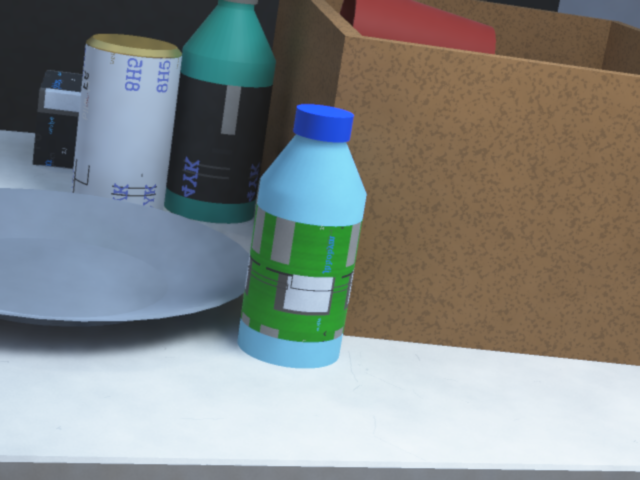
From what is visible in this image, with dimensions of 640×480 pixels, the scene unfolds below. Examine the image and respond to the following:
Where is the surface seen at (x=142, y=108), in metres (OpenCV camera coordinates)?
(-0.120, -0.089, 0.830)

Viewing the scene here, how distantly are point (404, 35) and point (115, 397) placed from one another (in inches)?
16.32

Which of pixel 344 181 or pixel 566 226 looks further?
pixel 566 226

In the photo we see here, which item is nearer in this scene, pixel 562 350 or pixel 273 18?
pixel 562 350

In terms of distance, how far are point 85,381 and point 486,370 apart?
22.8 cm

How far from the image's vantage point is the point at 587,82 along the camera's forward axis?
678 mm

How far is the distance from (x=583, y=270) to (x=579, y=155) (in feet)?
0.226

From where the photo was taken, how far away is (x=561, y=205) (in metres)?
0.698

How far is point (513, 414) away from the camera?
63.3 cm

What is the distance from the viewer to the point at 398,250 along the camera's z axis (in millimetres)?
695

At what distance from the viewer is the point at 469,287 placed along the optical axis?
70.6 centimetres

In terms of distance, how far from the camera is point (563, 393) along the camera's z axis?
0.672m

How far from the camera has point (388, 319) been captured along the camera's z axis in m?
0.707

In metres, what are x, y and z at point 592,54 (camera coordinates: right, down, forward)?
(0.239, -0.163, 1.075)

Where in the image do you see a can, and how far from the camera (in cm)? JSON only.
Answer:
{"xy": [126, 118], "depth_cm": 83.0}

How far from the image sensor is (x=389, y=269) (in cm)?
69.8

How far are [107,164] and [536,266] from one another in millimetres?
308

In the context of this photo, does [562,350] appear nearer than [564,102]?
No
